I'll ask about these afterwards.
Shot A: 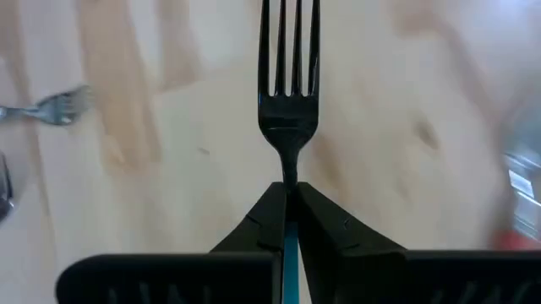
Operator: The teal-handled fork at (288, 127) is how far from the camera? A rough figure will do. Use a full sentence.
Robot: The z-distance from the camera to the teal-handled fork at (288, 127) is 102 mm.
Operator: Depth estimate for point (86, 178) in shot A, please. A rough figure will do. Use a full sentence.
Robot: Along the camera's viewing axis, point (86, 178) in shot A is 187 mm out.
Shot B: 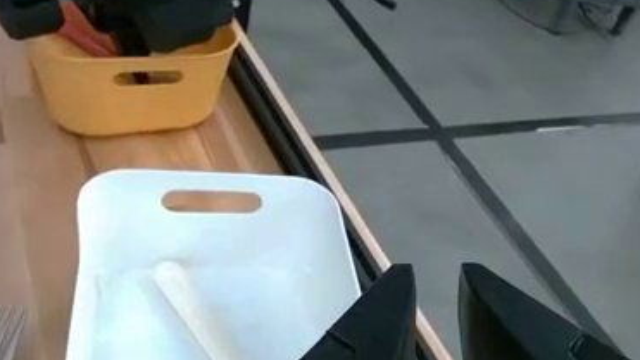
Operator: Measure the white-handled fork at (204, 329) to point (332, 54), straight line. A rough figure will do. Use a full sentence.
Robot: The Euclidean distance from the white-handled fork at (204, 329) to point (332, 54) measures 2060 mm.
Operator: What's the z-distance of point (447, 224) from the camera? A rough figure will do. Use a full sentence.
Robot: The z-distance from the camera to point (447, 224) is 1703 mm.
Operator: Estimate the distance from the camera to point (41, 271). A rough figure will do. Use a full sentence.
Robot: Along the camera's viewing axis, point (41, 271) is 356 mm out.
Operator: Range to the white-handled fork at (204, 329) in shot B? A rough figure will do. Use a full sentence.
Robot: By my estimate, the white-handled fork at (204, 329) in shot B is 337 mm from the camera.
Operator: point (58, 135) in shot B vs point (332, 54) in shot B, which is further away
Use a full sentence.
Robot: Comparing how far point (58, 135) in shot B and point (332, 54) in shot B are from the camera, the farther is point (332, 54) in shot B.
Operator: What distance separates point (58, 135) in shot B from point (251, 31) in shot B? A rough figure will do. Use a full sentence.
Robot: The distance separating point (58, 135) in shot B and point (251, 31) in shot B is roughly 1936 mm.
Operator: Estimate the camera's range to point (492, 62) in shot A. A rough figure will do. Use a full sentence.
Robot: The distance between the camera and point (492, 62) in shot A comes out to 181 mm.
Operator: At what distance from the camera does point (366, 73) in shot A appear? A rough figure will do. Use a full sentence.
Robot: In camera coordinates, point (366, 73) in shot A has a depth of 185 mm.
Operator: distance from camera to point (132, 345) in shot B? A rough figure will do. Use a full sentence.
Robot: The estimated depth of point (132, 345) in shot B from the camera is 328 mm.
